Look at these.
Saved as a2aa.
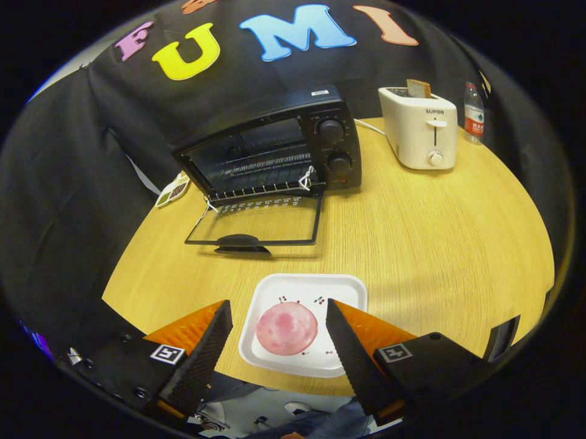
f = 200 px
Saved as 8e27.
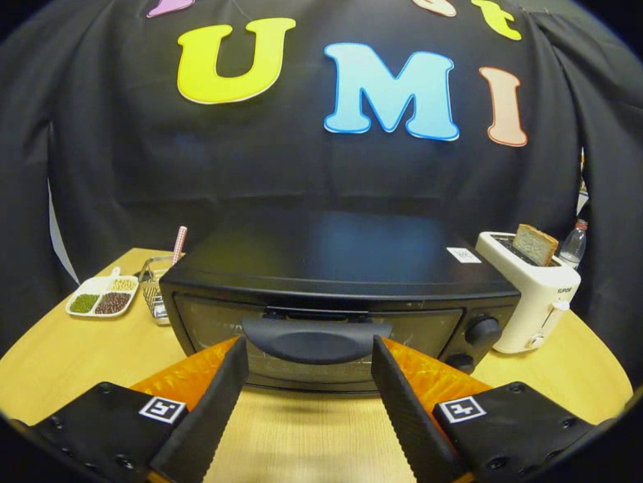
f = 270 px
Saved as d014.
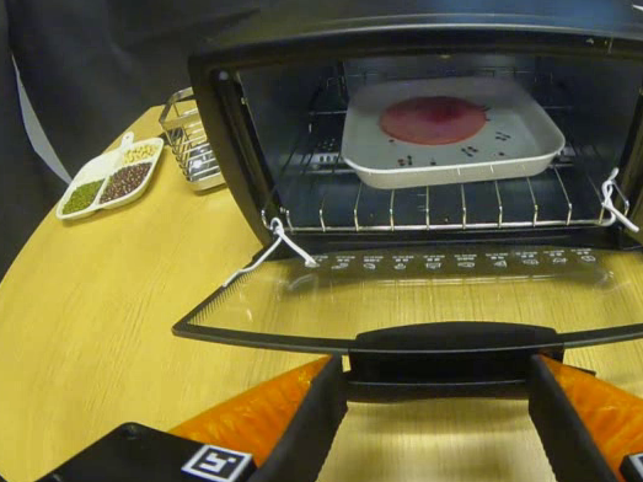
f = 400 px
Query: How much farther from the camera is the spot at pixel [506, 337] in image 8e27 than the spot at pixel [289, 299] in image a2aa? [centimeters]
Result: 6.4 centimeters
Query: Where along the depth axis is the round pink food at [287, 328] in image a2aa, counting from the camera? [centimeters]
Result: about 20.7 centimeters
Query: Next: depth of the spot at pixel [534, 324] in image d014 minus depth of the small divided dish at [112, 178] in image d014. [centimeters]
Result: about -24.3 centimeters
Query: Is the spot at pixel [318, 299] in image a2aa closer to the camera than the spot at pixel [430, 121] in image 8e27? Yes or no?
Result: yes
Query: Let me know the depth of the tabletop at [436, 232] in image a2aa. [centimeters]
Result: about 23.8 centimeters
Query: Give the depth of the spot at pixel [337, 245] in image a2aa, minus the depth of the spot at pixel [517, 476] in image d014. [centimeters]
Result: 12.0 centimeters
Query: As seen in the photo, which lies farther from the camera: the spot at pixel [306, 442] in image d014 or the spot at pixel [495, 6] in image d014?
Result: the spot at pixel [495, 6] in image d014
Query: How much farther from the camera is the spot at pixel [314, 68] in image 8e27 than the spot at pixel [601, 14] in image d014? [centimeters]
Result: 35.3 centimeters
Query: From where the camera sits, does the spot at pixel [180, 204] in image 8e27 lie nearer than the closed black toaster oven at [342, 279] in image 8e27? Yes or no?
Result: no
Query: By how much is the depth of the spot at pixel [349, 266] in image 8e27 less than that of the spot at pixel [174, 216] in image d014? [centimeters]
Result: 16.6 centimeters
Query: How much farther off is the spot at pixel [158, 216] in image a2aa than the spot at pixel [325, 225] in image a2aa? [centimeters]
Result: about 24.3 centimeters
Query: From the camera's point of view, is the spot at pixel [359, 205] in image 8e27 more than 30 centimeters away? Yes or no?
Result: yes
